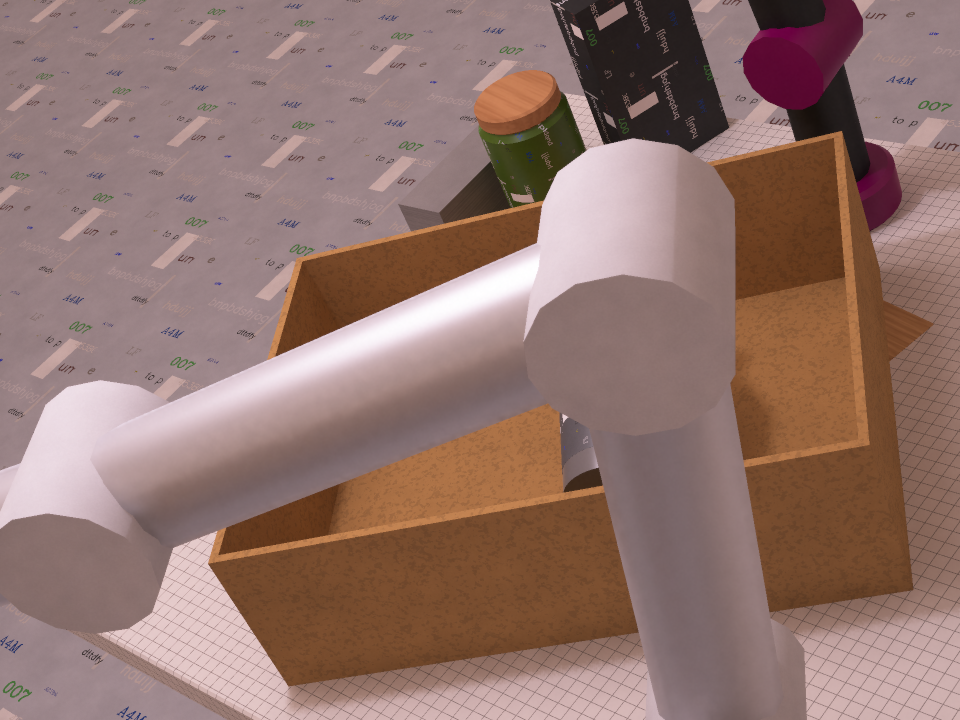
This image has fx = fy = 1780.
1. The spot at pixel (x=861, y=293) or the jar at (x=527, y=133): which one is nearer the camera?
The spot at pixel (x=861, y=293)
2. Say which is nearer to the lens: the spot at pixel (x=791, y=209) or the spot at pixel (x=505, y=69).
The spot at pixel (x=791, y=209)
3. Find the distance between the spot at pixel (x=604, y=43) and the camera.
1.36 metres
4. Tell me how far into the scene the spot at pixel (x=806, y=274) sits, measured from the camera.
1.26 metres
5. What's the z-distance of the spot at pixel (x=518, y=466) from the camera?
1.22 metres
